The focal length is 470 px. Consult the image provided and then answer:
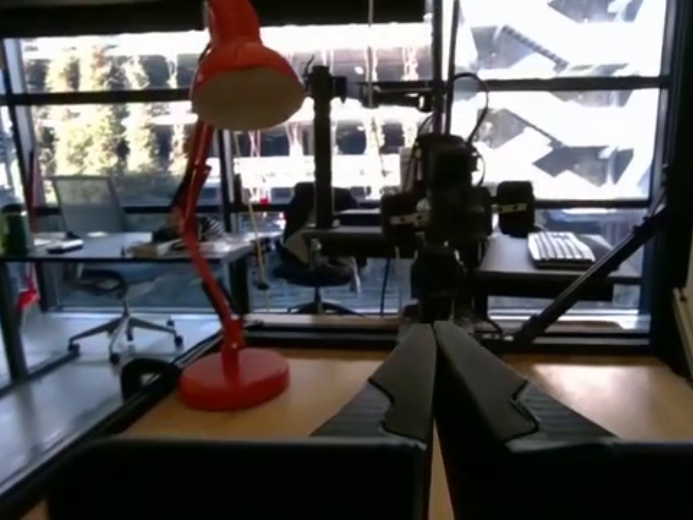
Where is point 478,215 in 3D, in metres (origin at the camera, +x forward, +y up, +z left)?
(0.522, 0.050, -0.151)

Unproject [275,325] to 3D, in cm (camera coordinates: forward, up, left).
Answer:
(86.3, -11.9, 12.7)

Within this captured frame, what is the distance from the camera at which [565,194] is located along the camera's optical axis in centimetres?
293.0

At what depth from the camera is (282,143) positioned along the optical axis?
3324mm

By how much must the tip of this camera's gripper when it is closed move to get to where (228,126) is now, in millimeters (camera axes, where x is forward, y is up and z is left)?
(455, 176, 156)

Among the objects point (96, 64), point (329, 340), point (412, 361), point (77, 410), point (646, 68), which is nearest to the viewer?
point (412, 361)

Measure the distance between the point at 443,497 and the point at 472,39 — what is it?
10.027 feet

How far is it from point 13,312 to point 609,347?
287.9 centimetres

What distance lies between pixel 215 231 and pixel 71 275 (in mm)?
1387

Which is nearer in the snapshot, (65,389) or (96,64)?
(65,389)

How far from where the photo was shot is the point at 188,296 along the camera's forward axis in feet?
10.524

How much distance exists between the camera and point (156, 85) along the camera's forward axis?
321.5 cm

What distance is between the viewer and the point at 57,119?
3.406m

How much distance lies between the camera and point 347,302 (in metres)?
3.012

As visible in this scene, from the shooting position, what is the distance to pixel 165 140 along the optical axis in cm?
328.3

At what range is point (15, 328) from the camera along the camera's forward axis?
263.1 centimetres

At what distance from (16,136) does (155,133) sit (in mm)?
1008

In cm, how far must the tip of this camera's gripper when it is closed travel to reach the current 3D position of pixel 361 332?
71.3

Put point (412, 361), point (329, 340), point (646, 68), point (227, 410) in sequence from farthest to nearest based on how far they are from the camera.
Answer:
point (646, 68)
point (329, 340)
point (227, 410)
point (412, 361)

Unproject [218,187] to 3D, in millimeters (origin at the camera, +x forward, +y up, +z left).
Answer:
(3395, 512, 886)

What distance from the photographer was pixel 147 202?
3374mm

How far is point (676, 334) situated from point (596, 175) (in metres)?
2.556

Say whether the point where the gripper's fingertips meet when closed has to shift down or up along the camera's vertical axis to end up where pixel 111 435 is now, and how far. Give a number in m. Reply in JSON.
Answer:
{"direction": "down", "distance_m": 0.179}

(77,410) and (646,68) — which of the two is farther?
(646,68)

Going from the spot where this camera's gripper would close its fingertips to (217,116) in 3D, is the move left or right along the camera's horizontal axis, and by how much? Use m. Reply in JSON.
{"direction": "left", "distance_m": 0.167}

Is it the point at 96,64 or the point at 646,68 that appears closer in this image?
the point at 646,68

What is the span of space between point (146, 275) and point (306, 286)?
942mm
